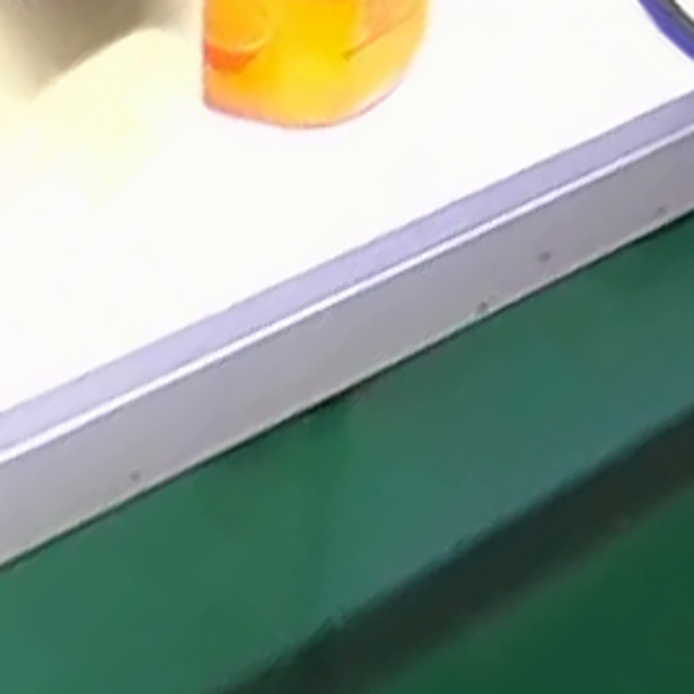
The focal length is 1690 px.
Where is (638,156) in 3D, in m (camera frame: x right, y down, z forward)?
(0.103, -0.067, 0.598)

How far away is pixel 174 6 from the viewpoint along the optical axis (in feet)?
1.571

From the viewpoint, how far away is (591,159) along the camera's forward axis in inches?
23.35

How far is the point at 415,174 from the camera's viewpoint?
75.5 centimetres

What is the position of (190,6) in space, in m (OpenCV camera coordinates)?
(-0.046, -0.100, 0.495)

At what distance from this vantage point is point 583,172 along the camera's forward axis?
593 millimetres

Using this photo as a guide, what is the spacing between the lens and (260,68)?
568mm

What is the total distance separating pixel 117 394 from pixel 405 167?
0.985 feet

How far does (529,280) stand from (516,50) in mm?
140

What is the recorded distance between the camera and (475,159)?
74.4 centimetres

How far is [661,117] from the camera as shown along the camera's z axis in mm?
604

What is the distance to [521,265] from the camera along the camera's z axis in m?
0.614

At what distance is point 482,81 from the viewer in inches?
28.62

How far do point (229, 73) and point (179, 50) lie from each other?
0.240ft

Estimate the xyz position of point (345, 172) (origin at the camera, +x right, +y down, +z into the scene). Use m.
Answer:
(-0.001, -0.078, 0.756)
